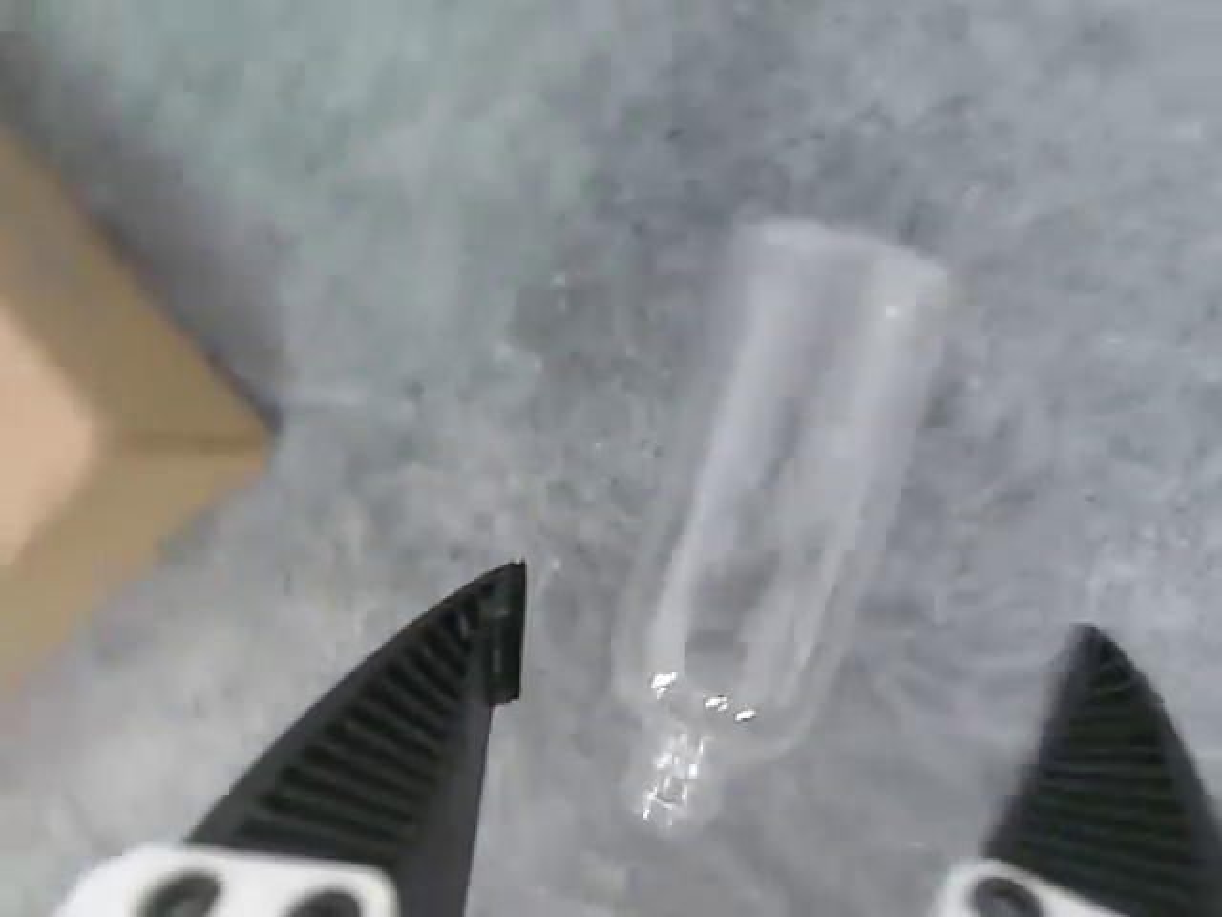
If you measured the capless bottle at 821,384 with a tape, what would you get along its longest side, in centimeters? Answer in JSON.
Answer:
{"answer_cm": 13.3}
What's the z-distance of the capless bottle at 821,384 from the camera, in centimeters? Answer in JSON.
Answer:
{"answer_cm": 18.2}
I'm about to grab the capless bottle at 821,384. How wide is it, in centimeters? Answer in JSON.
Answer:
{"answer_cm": 4.7}
